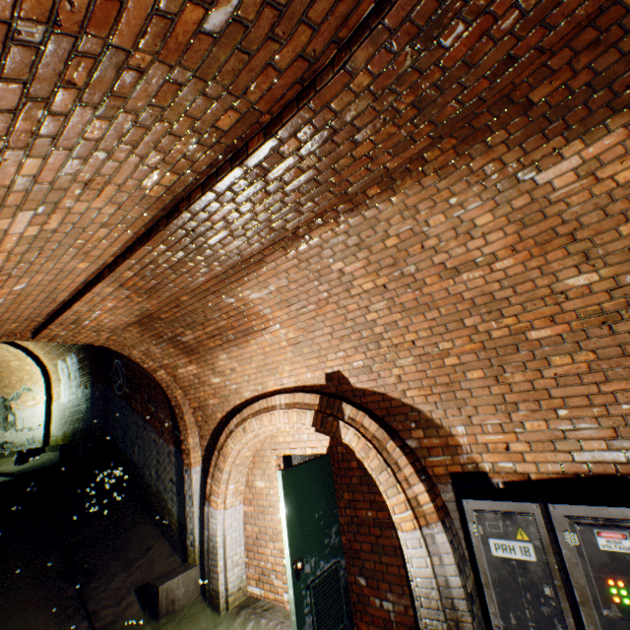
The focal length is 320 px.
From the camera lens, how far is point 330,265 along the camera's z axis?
3.29 meters

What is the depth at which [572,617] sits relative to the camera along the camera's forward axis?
7.63ft

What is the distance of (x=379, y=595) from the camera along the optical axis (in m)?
3.86

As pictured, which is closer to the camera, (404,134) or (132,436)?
(404,134)

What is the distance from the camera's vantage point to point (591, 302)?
8.41 feet

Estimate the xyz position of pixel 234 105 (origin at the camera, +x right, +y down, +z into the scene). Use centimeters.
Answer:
(-42, -110, 165)

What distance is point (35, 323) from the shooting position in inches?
168

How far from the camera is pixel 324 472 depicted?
4324 millimetres

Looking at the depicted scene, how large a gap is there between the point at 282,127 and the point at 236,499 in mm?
5587

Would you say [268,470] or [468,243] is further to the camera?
[268,470]

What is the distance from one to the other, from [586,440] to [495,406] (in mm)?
712

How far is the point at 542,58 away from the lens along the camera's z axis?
167 cm

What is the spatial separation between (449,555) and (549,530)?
965mm

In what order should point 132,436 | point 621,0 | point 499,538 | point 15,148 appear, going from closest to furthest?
point 15,148 < point 621,0 < point 499,538 < point 132,436

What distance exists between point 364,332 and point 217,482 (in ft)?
12.2

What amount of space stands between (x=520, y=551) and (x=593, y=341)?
1.82 metres

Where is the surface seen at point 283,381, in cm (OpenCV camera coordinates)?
(-48, 99, 471)

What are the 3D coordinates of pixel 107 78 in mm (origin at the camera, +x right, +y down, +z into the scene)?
(-797, -911, 1212)

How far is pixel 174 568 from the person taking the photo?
546 cm

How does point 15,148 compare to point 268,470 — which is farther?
point 268,470

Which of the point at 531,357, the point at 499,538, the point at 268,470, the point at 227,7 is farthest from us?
the point at 268,470

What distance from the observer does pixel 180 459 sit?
6531mm

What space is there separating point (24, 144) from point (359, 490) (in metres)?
4.57
